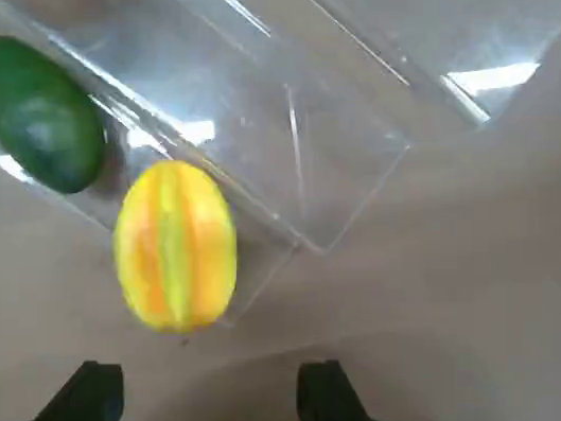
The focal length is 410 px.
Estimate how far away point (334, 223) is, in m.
0.327
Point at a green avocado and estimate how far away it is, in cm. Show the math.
Pixel: (41, 115)
Edge pixels: (2, 145), (72, 78)
Size in pixels = √((72 − 2)² + (145 − 78)²) = 97 px
Actual size ≈ 5.3 cm
Distance from the camera = focal length × actual size ÷ size in pixels = 410 × 5.3 ÷ 97 = 22.4 cm
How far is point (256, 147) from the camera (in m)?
0.312
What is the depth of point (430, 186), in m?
0.331
